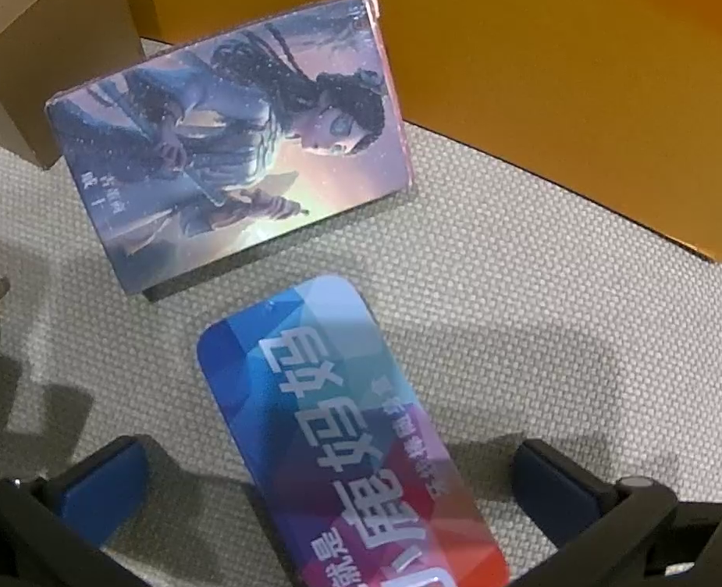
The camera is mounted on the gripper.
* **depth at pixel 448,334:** 0.16m
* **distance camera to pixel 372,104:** 0.15m
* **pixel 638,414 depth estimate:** 0.16m
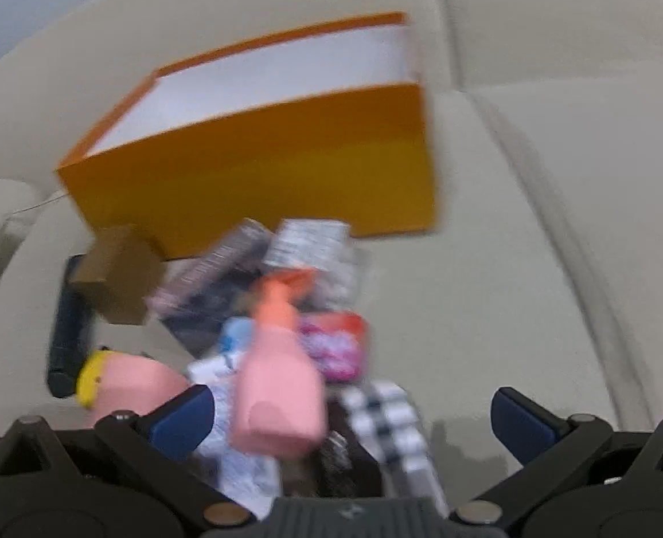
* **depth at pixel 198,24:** 0.53m
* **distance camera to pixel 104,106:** 0.58m
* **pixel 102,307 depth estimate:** 0.31m
